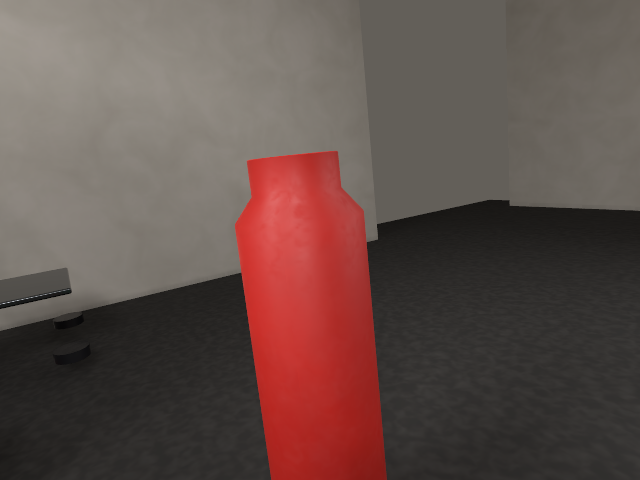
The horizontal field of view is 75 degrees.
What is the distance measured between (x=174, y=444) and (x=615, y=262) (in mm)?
2992

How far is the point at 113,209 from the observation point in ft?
10.314

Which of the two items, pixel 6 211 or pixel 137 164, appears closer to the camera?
pixel 6 211

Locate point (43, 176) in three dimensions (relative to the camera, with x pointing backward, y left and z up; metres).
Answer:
(-2.891, 1.906, 0.438)

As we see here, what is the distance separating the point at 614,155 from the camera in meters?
4.709

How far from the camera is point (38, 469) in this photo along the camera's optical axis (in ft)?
4.572

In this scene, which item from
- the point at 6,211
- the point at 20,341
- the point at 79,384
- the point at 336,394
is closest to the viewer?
the point at 336,394

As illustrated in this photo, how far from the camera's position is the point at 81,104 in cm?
296.6

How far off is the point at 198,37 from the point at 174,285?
2.003 m

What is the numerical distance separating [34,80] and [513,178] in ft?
17.955

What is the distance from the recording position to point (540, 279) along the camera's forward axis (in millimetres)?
2725

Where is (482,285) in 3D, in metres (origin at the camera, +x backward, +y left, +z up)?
(-2.729, -1.058, -0.296)

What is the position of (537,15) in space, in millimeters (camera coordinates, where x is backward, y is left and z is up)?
(-5122, -2657, 2742)

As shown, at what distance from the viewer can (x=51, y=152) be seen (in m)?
2.901

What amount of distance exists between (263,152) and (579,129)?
150.25 inches

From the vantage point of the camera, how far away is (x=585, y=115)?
488.1cm

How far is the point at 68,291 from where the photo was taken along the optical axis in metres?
2.022

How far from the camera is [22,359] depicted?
2322 millimetres

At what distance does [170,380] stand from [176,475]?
0.657 m

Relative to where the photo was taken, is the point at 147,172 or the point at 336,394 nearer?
the point at 336,394

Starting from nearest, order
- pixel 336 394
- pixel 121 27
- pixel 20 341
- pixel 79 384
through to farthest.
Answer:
pixel 336 394, pixel 79 384, pixel 20 341, pixel 121 27

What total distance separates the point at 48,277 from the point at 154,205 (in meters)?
1.108

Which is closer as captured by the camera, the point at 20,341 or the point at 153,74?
the point at 20,341
